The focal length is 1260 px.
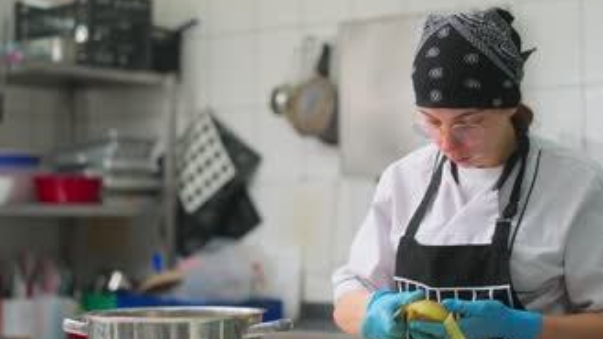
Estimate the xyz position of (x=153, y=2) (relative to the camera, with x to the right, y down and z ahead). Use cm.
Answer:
(-63, -71, 538)

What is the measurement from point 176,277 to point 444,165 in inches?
98.6

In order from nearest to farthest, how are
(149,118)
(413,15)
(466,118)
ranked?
(466,118) → (413,15) → (149,118)

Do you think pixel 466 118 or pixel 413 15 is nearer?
pixel 466 118

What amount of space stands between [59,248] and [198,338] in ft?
12.7

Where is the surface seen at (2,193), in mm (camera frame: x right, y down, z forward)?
(-1099, 87, 4644)

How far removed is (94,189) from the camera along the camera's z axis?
4892 millimetres

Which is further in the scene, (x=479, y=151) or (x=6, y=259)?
(x=6, y=259)

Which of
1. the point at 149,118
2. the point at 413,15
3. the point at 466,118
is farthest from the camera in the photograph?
the point at 149,118

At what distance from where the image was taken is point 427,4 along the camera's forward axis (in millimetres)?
4601

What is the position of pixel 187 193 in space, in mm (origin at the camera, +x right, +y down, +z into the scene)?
(-469, 98, 5211)

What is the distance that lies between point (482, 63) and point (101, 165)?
304 centimetres

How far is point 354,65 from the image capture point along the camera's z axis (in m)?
4.70

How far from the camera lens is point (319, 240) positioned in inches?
191

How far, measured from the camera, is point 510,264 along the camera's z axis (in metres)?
2.35

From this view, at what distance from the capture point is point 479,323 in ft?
6.88

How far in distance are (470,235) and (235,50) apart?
288cm

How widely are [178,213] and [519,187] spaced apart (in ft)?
9.88

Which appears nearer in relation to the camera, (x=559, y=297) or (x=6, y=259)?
(x=559, y=297)

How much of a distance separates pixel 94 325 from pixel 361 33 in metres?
2.96

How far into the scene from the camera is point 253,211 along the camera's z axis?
5078 millimetres

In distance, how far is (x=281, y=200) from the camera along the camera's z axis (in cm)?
499

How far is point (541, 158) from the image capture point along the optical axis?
2409 millimetres
